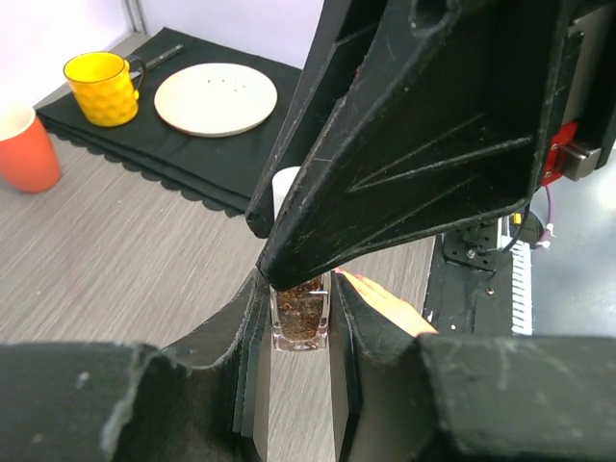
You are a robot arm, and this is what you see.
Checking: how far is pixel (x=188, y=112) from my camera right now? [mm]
Pixel (x=188, y=112) sits about 635 mm away.
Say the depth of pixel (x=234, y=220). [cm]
52 cm from the camera.
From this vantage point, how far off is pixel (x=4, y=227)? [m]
Looks like 0.49 m.
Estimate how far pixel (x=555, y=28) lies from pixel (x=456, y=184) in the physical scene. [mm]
About 49 mm, straight-line.
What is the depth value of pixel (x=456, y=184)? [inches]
Approximately 4 in.
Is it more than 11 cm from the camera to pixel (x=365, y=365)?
No.
